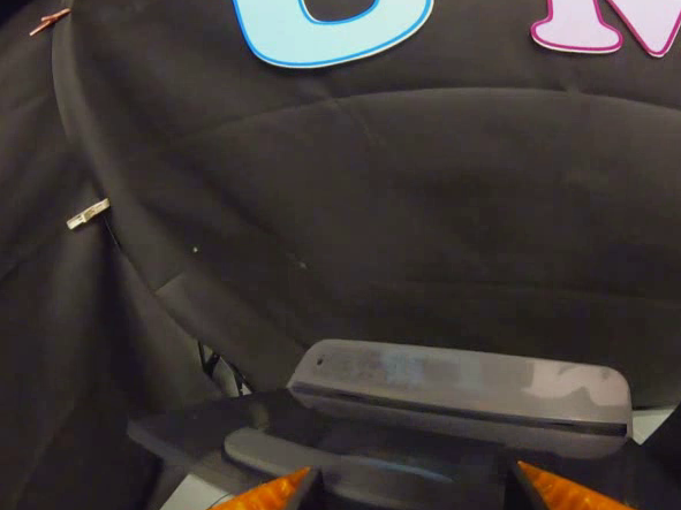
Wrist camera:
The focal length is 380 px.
(1) what depth is the spot at pixel (440, 115) at
Solution: 46.7 centimeters
(2) Which sits further from the lens, the spot at pixel (248, 320) or the spot at pixel (297, 112)?
Solution: The spot at pixel (248, 320)
(3) How far is the spot at pixel (232, 305) from me, looking through this camera?
Solution: 89.6 centimeters
